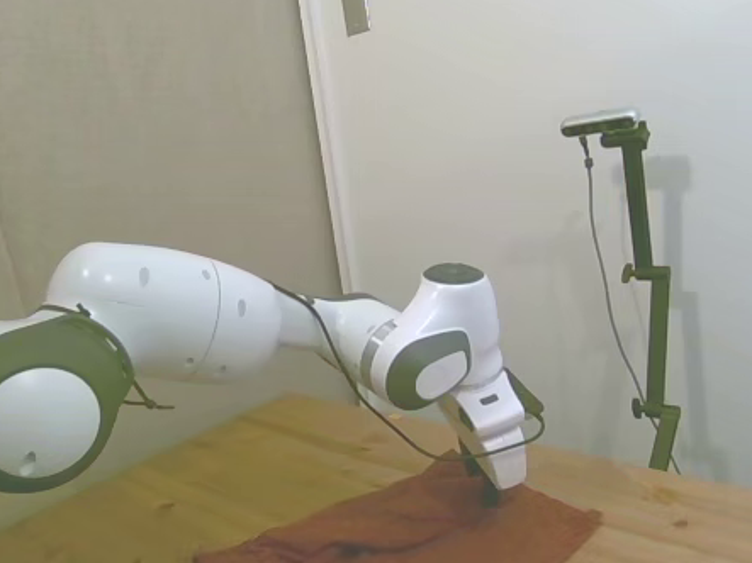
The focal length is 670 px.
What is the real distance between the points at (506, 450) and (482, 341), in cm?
12.8
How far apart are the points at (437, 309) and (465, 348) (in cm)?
5.2
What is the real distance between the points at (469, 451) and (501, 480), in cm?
13.6
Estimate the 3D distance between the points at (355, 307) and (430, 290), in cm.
9.7
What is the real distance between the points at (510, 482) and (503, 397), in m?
0.100
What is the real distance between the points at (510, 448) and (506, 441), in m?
0.009
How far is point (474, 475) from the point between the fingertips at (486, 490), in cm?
2.6
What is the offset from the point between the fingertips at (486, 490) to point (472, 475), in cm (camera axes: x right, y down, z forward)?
-1.7, -1.8, 1.1
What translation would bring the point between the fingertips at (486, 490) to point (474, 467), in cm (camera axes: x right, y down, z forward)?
-1.6, -3.1, 0.5
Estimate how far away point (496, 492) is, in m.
0.872
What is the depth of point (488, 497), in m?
0.872
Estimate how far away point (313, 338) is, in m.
0.742
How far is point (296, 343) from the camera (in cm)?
72.7
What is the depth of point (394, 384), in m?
0.690
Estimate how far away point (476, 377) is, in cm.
76.8
